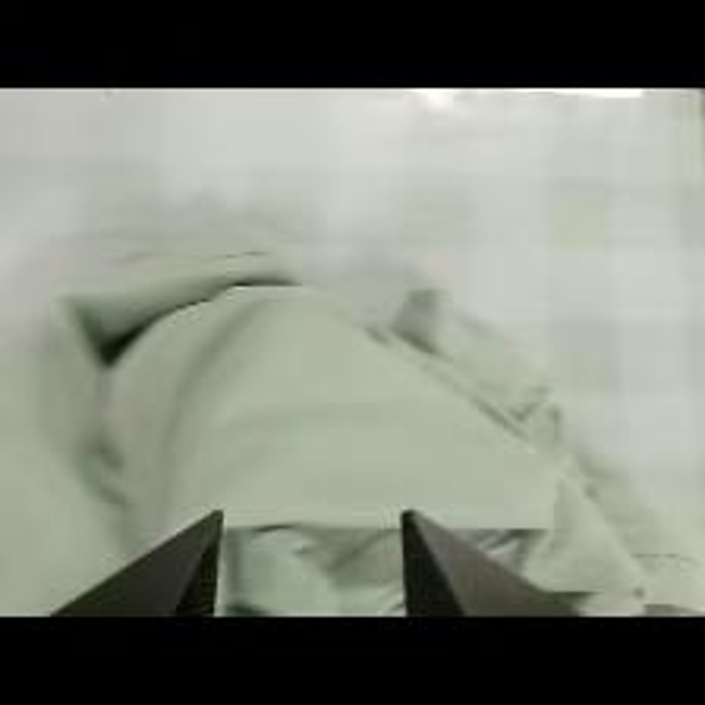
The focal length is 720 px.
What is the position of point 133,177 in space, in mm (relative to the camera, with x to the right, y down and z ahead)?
(-84, -105, 352)

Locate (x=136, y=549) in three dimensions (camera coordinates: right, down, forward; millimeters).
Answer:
(-73, 68, 313)

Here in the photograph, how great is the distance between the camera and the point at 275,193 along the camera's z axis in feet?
1.202

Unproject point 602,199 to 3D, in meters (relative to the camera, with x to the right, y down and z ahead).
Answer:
(0.166, -0.107, 0.405)

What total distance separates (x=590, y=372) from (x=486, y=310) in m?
0.067

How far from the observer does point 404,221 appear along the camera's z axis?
0.378 metres

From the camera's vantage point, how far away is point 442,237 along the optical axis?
0.382 metres

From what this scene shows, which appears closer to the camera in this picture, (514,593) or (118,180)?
(514,593)

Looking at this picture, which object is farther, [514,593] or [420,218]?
[420,218]

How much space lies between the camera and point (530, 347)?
383 millimetres

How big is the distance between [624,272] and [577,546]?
0.157m

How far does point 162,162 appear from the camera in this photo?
0.357m

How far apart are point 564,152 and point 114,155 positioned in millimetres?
244

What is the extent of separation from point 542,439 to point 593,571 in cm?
6.8

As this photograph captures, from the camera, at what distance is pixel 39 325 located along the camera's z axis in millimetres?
333

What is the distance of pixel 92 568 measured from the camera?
0.318m

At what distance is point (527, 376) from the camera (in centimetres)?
37.5

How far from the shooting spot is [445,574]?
15.5 centimetres

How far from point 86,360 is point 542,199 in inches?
10.11

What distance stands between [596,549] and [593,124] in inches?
9.30

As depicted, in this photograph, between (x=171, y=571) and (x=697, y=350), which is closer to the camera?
(x=171, y=571)
